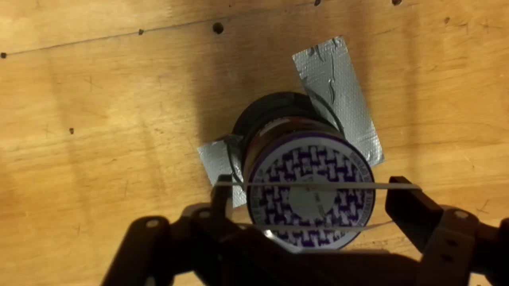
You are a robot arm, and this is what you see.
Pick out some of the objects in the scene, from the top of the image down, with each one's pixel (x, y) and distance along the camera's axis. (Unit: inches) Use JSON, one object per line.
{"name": "silver duct tape strip", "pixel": [326, 71], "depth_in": 10.6}
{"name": "black round holder", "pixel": [269, 108], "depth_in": 10.3}
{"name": "jar with purple lid", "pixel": [285, 140], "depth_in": 5.8}
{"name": "silver duct tape strip", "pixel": [215, 159], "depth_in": 11.2}

